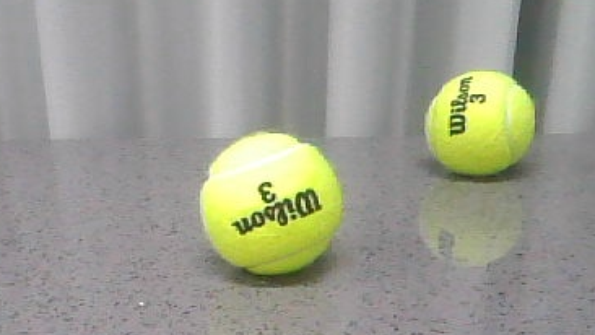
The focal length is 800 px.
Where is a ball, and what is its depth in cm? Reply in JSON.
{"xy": [480, 122], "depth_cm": 49.1}
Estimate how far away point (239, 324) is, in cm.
33.9
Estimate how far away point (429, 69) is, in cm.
63.8
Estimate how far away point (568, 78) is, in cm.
62.4
